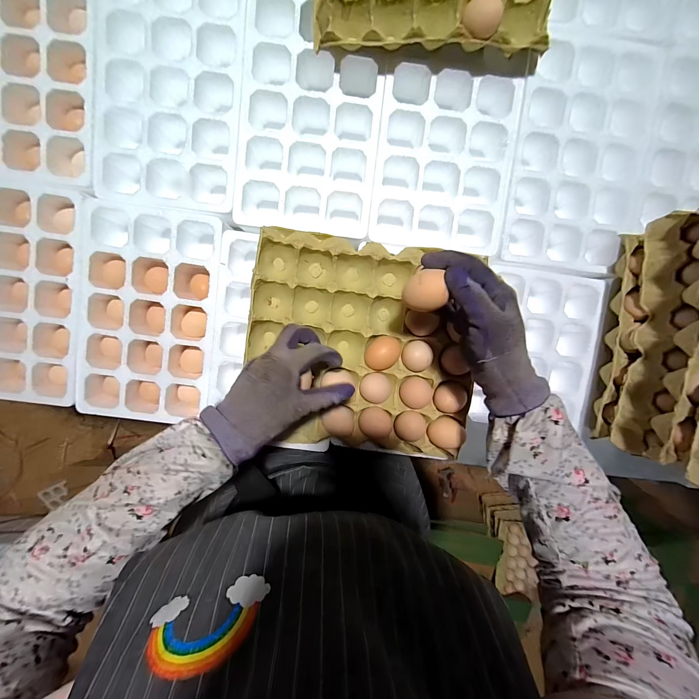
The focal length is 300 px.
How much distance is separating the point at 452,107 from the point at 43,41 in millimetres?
527

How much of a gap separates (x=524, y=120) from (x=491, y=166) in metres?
0.07

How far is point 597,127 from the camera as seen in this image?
405 mm

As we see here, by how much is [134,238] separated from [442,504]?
1.29 metres

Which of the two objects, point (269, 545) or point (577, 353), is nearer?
point (269, 545)

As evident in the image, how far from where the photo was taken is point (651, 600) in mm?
239

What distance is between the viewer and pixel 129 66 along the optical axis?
1.256ft

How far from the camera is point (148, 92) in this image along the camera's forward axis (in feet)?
1.28

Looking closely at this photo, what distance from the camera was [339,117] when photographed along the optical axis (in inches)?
15.66

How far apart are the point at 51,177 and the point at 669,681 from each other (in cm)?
77.0

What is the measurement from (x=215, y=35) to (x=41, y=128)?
0.26 m

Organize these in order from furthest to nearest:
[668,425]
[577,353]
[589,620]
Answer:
1. [577,353]
2. [668,425]
3. [589,620]

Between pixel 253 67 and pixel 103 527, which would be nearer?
pixel 103 527

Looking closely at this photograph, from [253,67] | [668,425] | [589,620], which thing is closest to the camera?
[589,620]

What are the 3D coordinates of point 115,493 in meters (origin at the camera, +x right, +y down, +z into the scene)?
(-0.194, 0.119, 0.249)

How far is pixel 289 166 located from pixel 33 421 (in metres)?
1.51

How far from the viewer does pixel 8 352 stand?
42.4cm

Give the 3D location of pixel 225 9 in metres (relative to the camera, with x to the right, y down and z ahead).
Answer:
(-0.155, -0.426, 0.377)

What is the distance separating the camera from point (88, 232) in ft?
1.33

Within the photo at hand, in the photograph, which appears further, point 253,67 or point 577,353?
point 577,353

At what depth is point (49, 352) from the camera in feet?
1.40

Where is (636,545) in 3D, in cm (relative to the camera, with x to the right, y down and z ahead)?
(24.2, 16.5, 25.3)

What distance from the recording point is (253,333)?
388 millimetres
